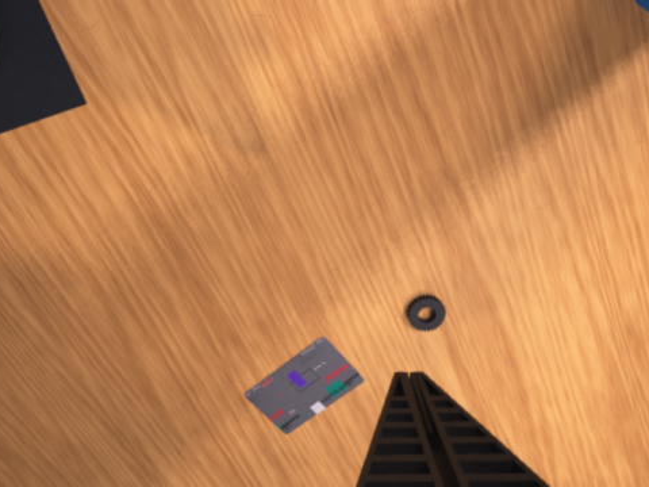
Camera distance of the gear seen at (429, 321) in millimeters?
Answer:
293 mm
Which is closer to the camera if you compare point (590, 428) and point (329, 158)?
Answer:
point (329, 158)
Does the gap between the lens and the card seen at (304, 386) exceed 640 mm? (Y/N)
Answer:
N
